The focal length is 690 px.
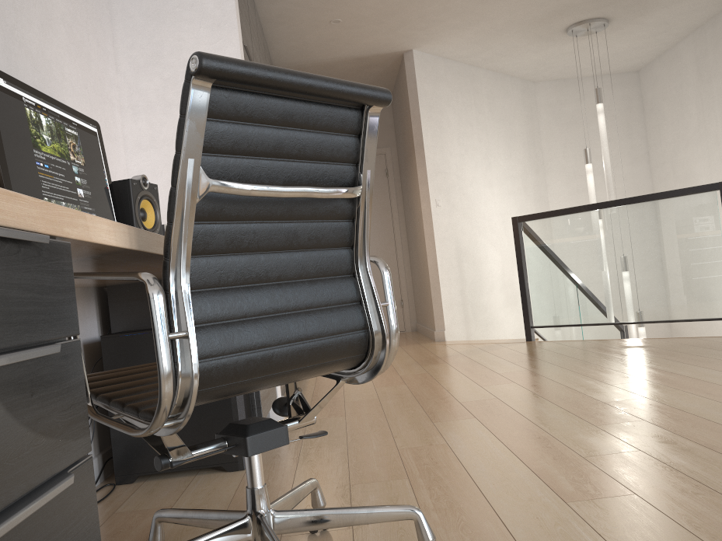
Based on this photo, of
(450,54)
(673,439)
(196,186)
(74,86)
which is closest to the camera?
(196,186)

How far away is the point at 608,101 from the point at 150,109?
6.24 metres

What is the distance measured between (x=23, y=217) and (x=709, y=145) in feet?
23.6

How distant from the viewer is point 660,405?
273 centimetres

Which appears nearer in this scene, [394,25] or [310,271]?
[310,271]

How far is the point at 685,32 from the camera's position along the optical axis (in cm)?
680

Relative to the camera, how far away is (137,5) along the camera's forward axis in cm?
329

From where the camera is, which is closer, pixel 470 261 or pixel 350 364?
pixel 350 364

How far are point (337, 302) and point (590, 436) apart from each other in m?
1.37

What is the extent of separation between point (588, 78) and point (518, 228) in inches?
135

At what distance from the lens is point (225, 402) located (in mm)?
2418

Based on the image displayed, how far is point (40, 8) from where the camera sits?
2431 mm

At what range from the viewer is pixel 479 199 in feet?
22.7

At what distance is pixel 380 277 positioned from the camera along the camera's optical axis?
7.89m

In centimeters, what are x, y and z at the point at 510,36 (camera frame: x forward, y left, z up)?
(631, -136, 214)

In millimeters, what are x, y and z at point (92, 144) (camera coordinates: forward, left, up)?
(2350, 921, 434)

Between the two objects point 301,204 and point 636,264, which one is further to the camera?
point 636,264

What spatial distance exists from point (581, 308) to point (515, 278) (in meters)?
2.08

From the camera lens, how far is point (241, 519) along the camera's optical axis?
137 cm

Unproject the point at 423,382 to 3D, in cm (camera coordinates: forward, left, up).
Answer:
(400, -36, -65)

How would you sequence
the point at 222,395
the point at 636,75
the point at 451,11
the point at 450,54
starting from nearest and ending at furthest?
the point at 222,395, the point at 451,11, the point at 450,54, the point at 636,75

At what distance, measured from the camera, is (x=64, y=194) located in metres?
2.05

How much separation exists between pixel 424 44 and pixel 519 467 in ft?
16.2
